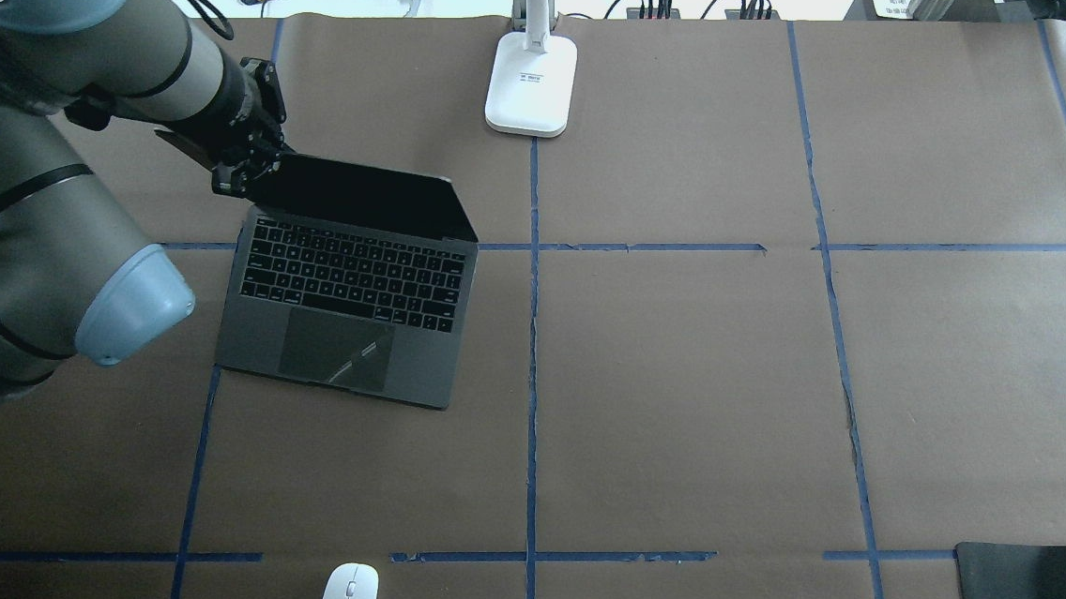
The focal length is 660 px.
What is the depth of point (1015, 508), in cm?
78.4
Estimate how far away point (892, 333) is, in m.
0.86
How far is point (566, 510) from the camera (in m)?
0.77
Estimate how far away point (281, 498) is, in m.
0.78
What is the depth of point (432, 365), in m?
0.82
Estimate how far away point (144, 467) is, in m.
0.79
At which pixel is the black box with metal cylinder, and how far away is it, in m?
(922, 4), 1.079 m
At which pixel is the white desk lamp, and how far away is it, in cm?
(532, 82), 96.6 cm
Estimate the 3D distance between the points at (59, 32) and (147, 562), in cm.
61.4
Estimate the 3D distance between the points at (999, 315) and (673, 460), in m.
0.48
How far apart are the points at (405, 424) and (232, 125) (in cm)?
41.7
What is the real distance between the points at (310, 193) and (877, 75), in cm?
85.6
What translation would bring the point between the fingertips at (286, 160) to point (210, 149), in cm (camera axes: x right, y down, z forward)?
-0.8, 2.4, -13.3
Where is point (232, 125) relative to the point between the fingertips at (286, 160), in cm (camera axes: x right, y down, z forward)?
2.0, 1.1, -15.5
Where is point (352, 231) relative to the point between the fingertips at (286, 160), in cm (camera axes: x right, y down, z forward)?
1.3, 4.6, 17.8
